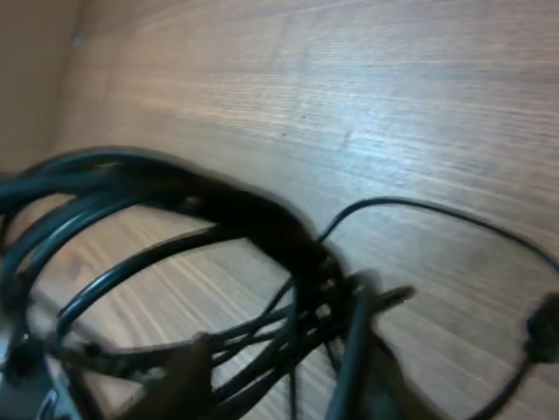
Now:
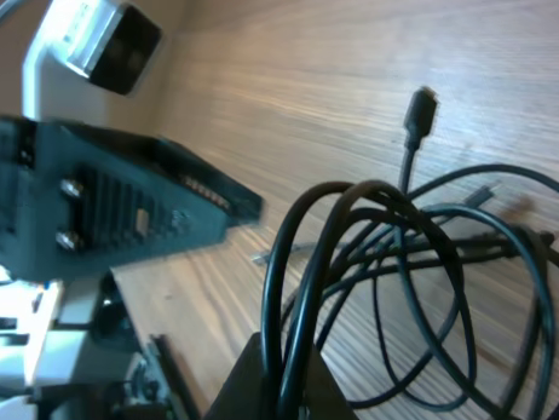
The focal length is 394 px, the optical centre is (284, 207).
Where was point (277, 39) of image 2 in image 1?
[170, 40]
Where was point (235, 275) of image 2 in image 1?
[142, 287]
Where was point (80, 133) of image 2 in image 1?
moved
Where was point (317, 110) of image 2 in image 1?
[212, 109]
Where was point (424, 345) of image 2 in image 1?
hidden
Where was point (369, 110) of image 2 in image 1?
[260, 105]
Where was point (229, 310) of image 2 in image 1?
[139, 325]
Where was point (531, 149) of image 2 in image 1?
[401, 131]
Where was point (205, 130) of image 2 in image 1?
[104, 138]
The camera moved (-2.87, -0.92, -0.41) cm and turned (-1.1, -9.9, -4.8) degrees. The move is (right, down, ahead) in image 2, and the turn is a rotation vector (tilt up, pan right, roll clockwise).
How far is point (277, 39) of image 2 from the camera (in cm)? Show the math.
Same point in image 1: (170, 40)
Lens distortion: small
Corrected for the turn = (170, 40) rotated by (1.1, 9.9, 4.8) degrees = (254, 30)
Parallax in x = 254 - 277 = -23 px
Pixels from centre = 254 - 284 = -30 px
Depth = (focal length * move right - pixels from centre * move ahead) / parallax = (394 * (-2.87) - (-30) * (-0.41)) / (-23) = (-1130.78 - 12.3) / (-23) = -1143.08 / (-23) = 49.7 cm
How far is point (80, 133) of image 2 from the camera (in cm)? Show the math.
Same point in image 1: it moved, so can't triangulate
Estimated depth ~ 15.6 cm
